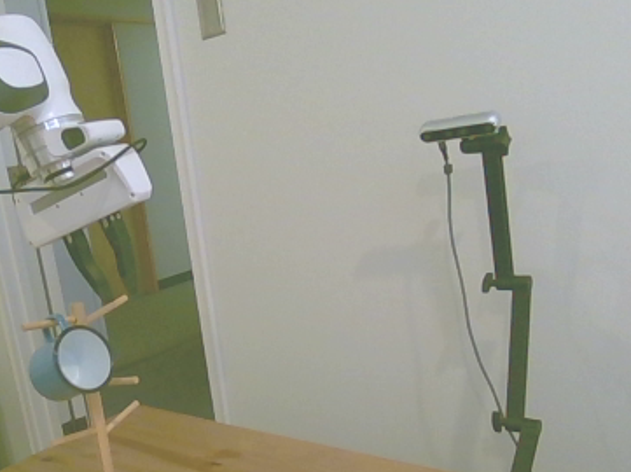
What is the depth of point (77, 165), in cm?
80.7
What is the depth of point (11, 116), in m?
0.74
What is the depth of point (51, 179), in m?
0.83
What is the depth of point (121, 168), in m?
0.78
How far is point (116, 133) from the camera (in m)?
0.80
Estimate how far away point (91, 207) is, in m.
0.83
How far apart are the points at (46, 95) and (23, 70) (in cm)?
4.0
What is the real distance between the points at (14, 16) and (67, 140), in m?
0.15
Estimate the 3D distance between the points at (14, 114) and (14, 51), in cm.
6.6
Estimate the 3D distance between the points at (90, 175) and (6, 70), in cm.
14.5
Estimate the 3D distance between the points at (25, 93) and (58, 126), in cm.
6.6
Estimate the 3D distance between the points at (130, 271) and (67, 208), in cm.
10.8
